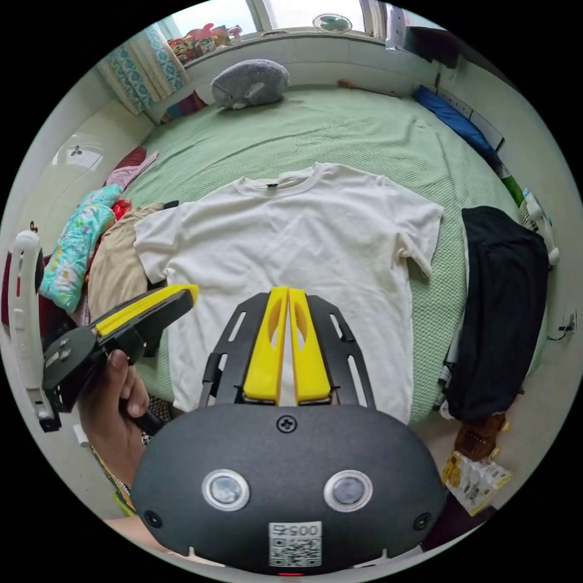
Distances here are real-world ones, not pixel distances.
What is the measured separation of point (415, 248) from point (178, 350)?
466mm

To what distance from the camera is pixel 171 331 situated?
290mm

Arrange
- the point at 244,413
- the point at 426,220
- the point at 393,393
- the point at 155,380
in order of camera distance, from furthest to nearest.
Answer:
the point at 155,380
the point at 426,220
the point at 393,393
the point at 244,413

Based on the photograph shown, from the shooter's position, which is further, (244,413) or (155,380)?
(155,380)

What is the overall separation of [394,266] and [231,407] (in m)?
0.268

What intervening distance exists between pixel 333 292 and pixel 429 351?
7.59 inches

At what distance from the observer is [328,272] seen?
0.263 m

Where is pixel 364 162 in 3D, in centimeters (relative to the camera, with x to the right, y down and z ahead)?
(17.0, -31.2, 31.2)

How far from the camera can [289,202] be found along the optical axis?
0.975 feet

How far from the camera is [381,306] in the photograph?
0.773 ft

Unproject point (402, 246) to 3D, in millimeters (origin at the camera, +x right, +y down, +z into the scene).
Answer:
(171, -73, 228)

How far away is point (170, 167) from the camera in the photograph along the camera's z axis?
445 millimetres

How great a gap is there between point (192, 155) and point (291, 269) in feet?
2.017

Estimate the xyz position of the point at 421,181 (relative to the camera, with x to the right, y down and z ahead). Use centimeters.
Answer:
(30.0, -26.1, 27.7)

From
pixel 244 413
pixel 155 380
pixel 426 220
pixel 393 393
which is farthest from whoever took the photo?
pixel 155 380

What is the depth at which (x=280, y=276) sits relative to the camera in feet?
0.912

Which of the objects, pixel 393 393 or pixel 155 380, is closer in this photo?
pixel 393 393

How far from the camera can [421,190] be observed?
271 millimetres

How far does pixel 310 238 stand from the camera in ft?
0.912

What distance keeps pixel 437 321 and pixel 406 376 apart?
106 mm

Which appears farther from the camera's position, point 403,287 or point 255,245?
point 255,245

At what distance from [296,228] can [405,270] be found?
0.648 ft

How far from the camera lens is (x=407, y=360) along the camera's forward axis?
0.213 meters
